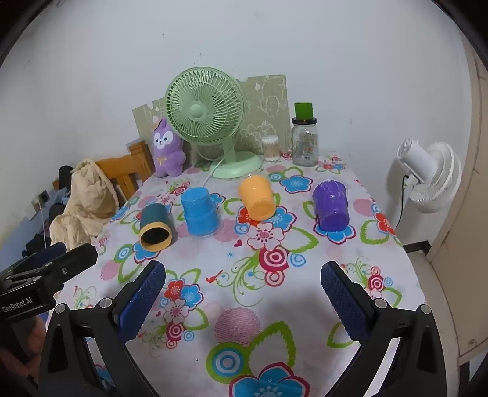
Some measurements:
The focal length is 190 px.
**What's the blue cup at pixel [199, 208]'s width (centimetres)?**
I'd estimate 5.9 cm.

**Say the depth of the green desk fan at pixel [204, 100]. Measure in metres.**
0.382 m, roughly.

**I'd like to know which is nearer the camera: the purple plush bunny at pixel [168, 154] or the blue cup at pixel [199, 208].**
The blue cup, by the look of it.

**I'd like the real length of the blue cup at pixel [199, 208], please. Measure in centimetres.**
Probably 9.2 cm.

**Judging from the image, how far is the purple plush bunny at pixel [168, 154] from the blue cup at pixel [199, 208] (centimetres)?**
About 38.0 cm, straight-line.

